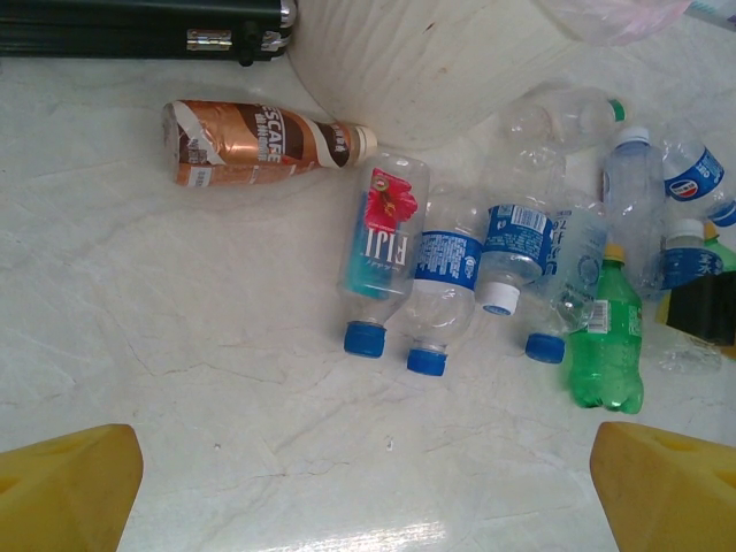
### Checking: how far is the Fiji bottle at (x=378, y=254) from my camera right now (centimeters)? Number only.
33.9

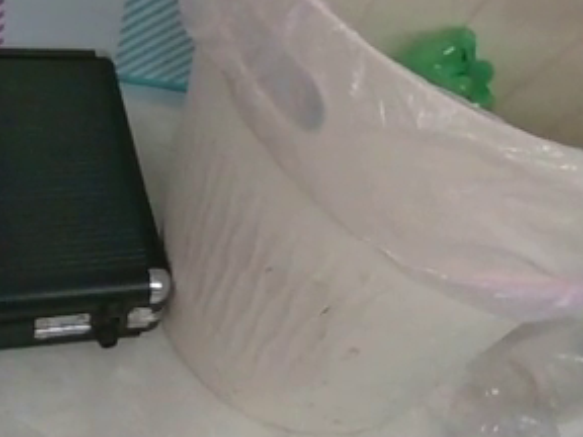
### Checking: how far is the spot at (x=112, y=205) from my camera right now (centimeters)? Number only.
49.6

